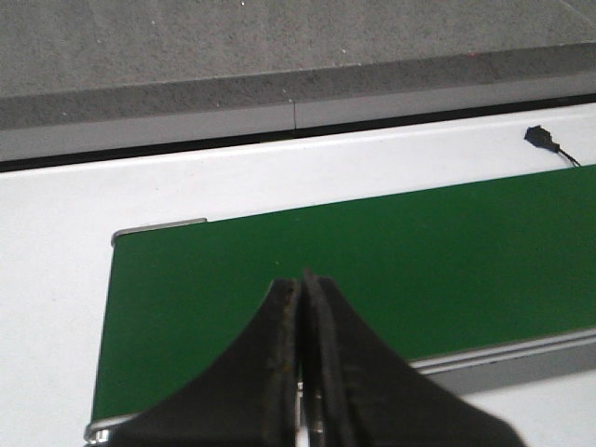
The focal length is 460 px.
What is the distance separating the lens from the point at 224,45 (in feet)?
1.810

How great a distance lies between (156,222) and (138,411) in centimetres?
23.5

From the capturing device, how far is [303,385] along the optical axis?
0.376 feet

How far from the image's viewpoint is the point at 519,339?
12.15 inches

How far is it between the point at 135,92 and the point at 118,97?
0.019 metres

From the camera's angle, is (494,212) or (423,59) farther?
(423,59)

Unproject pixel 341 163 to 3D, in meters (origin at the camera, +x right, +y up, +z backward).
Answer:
(0.051, 0.047, -0.544)

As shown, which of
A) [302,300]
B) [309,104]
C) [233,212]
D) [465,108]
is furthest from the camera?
[465,108]

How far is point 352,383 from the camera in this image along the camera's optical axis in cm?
7.0

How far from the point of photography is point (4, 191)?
0.522 meters

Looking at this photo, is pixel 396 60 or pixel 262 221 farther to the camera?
pixel 396 60

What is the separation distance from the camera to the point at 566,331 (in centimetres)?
31.2

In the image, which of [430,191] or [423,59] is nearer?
[430,191]

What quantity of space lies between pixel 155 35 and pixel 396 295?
1.445 feet

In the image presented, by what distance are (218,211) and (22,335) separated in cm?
20.7

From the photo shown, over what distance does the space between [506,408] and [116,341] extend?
28.7 centimetres

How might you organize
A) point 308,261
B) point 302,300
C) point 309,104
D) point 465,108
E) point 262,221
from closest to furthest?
point 302,300, point 308,261, point 262,221, point 309,104, point 465,108

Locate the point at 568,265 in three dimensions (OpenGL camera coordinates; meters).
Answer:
(0.204, -0.048, -0.348)

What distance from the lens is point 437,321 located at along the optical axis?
319 mm

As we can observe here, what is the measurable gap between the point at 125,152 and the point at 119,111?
6.5cm

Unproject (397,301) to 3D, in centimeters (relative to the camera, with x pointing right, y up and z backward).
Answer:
(7.1, -7.1, -33.2)

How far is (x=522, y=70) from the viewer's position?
0.564 metres

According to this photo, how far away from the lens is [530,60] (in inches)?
21.77
